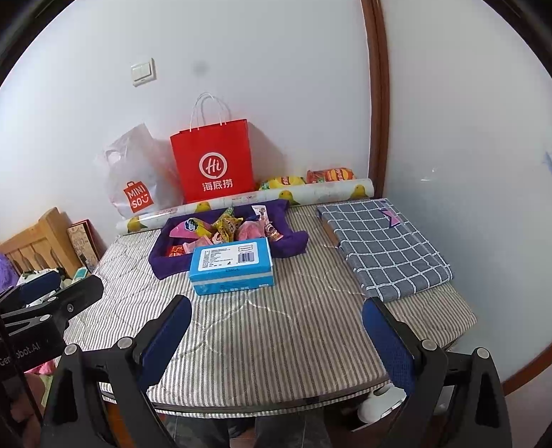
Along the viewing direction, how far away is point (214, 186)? 65.7 cm
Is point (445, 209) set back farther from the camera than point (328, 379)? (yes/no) yes
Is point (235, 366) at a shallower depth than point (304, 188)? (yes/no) yes
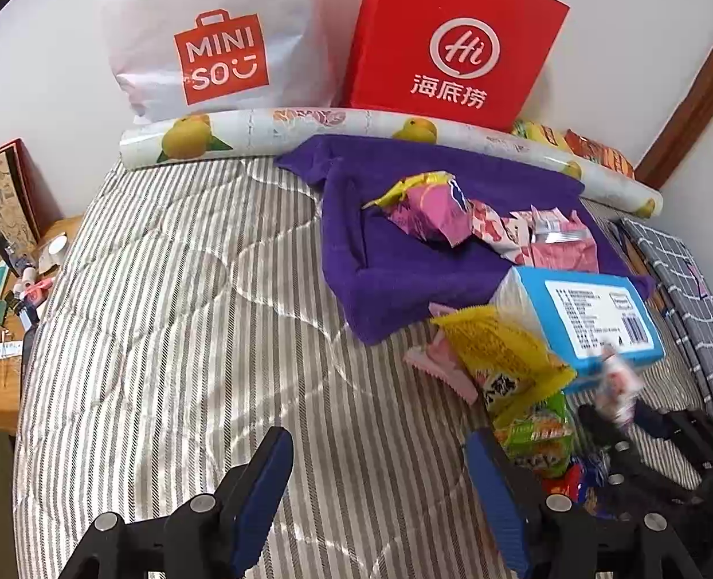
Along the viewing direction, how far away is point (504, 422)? 21.1 cm
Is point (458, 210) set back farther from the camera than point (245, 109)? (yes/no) no
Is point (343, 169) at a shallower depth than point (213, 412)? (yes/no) no
